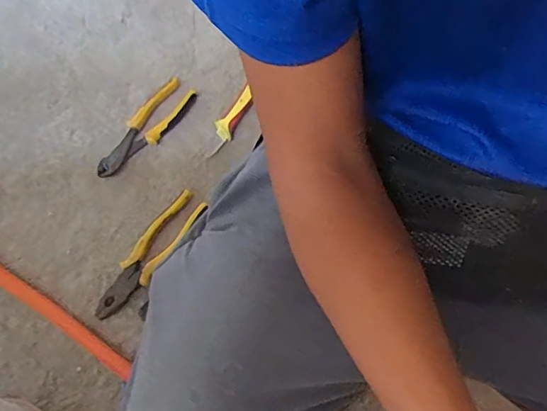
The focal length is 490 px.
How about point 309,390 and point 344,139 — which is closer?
point 344,139

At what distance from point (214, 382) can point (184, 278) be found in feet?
0.349

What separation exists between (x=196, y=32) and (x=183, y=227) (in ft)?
1.184

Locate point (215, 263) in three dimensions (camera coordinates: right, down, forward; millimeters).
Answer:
(-49, 49, 415)

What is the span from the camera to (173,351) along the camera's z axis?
0.392m

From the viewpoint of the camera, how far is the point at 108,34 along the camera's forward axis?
0.825 m

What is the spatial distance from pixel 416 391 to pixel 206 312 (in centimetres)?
18.1

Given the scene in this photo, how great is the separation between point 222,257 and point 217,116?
1.402ft

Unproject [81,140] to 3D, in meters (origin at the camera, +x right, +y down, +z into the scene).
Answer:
(-0.303, -0.102, 0.767)

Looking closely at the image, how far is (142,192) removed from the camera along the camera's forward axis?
0.736 metres

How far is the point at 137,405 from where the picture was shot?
0.407 m

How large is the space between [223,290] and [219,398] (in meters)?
0.081

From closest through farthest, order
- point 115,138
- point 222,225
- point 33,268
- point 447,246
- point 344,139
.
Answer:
point 344,139 < point 447,246 < point 222,225 < point 33,268 < point 115,138

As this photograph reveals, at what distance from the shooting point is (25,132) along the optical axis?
0.734 metres

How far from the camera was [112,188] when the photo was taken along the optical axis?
73.4cm

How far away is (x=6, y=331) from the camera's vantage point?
64.6 centimetres

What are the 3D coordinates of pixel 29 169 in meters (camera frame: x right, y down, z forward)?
(-0.369, -0.055, 0.737)

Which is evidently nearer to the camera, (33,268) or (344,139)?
(344,139)

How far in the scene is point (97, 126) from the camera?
76.9cm

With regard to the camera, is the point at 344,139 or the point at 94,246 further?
the point at 94,246

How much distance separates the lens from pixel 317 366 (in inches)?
15.07

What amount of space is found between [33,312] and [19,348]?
0.048 m

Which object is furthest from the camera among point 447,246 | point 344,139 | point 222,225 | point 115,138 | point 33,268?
point 115,138
